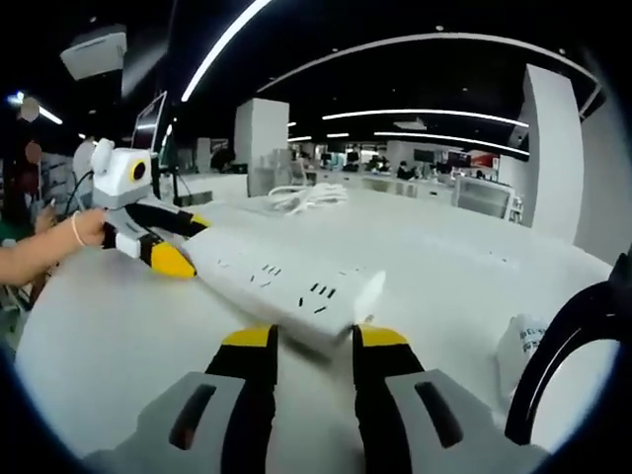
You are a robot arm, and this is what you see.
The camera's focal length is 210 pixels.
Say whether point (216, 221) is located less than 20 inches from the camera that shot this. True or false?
True
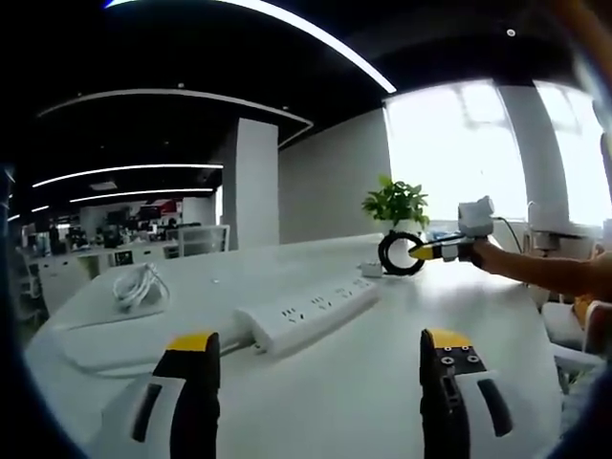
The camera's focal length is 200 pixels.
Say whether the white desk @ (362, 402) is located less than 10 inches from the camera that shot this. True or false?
True
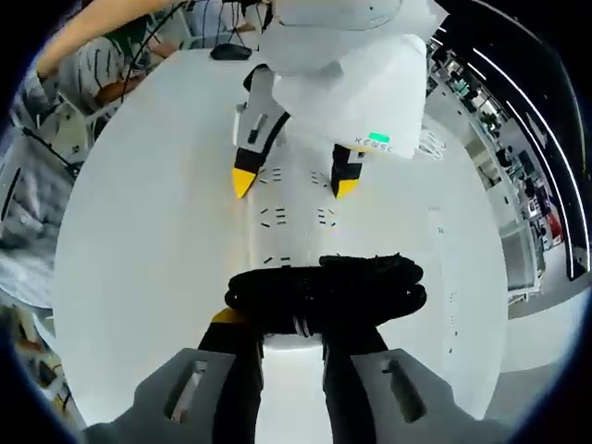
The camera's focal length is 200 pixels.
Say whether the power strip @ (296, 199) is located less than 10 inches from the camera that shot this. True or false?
True
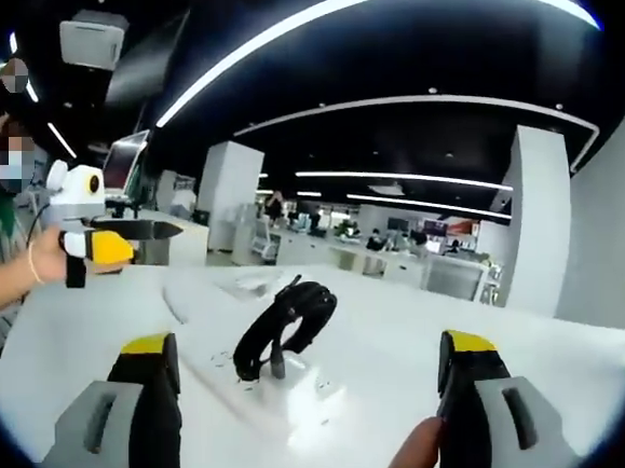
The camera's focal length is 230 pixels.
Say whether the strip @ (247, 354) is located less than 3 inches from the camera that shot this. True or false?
False
